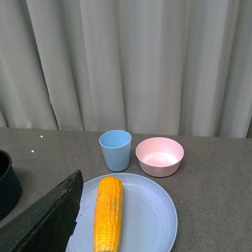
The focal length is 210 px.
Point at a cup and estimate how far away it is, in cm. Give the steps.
Position in the image: (115, 149)
Opposite edges: (102, 150), (130, 150)
Apparent size = 130 − 102 = 28 px
Real size ≈ 6.7 cm
Depth = focal length × real size / apparent size = 210 × 6.7 / 28 = 50.2 cm
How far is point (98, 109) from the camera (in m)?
0.640
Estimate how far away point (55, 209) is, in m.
0.075
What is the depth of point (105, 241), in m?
0.321
